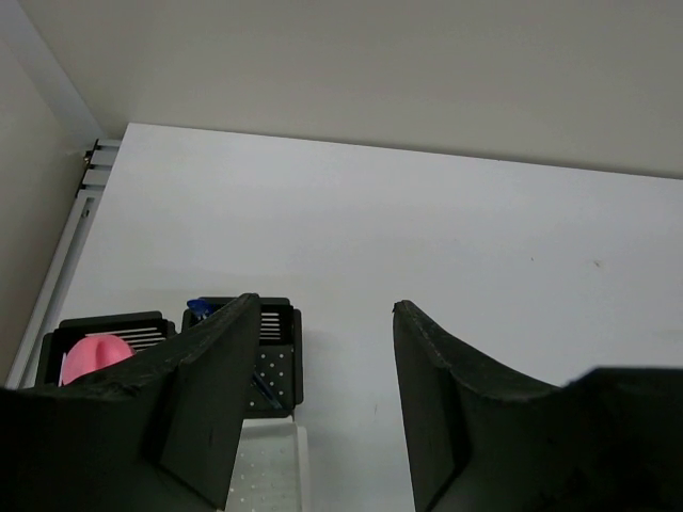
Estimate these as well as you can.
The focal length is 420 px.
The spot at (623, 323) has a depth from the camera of 45.6 centimeters.
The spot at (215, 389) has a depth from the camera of 9.9 centimeters.
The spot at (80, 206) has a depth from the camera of 47.1 centimeters.
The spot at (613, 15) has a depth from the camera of 37.4 centimeters.
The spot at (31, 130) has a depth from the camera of 41.7 centimeters.
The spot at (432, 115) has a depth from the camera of 48.6 centimeters.
